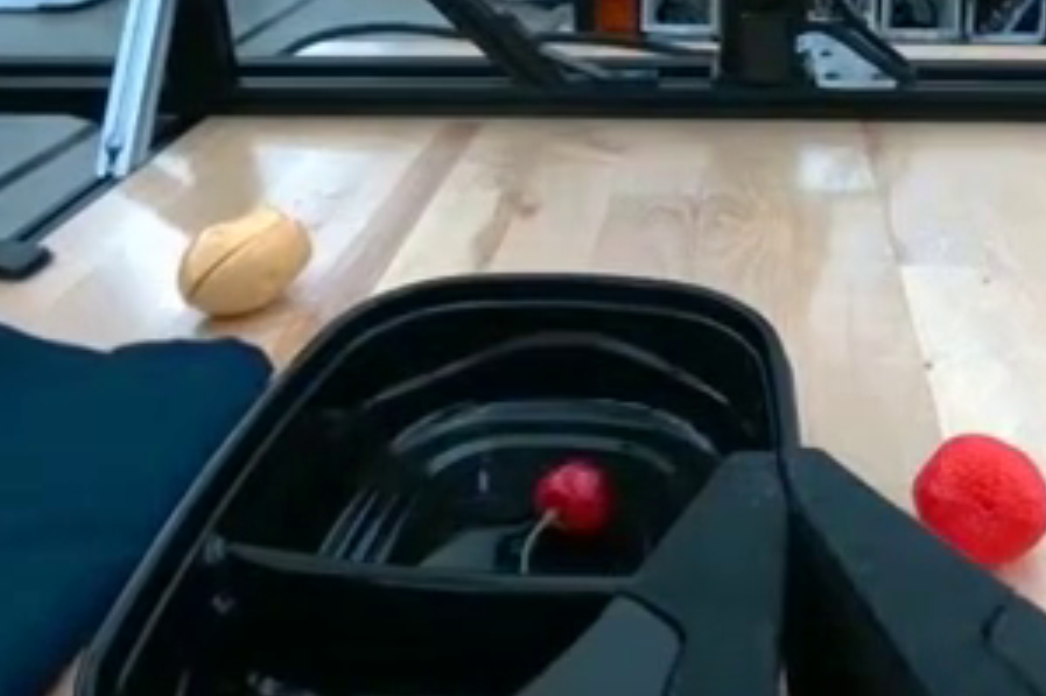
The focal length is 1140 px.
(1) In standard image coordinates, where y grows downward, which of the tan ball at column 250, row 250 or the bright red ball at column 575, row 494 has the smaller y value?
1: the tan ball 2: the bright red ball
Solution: 1
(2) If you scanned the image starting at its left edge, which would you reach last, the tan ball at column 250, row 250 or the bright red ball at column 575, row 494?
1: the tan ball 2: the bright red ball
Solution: 2
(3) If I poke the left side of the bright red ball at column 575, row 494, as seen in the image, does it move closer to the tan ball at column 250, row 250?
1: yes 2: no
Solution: 2
